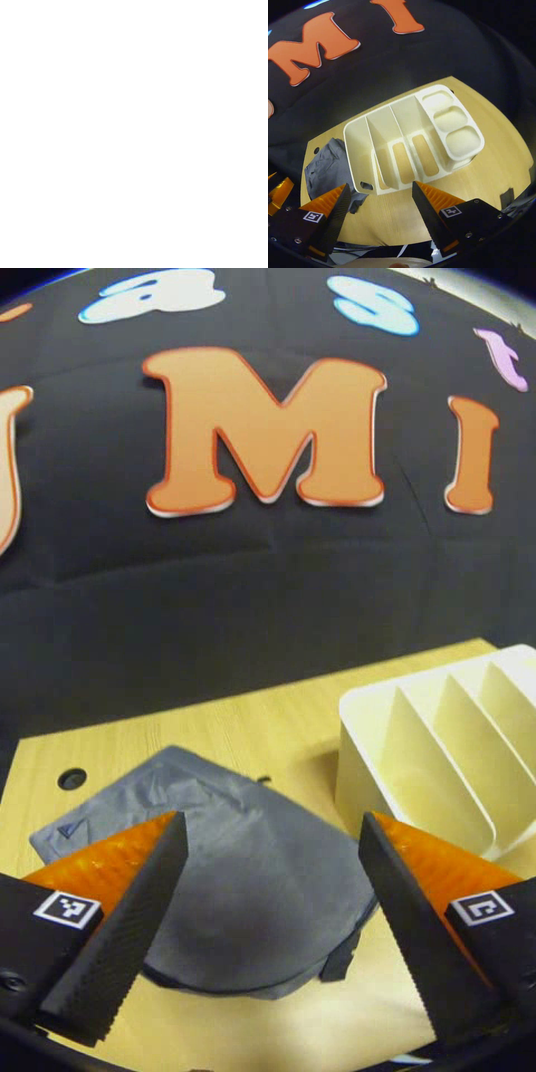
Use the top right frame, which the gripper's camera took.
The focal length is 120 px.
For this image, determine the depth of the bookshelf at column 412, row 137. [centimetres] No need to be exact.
Around 45 centimeters
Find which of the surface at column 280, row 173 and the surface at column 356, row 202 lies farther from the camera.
The surface at column 280, row 173
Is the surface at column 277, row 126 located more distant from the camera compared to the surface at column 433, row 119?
Yes
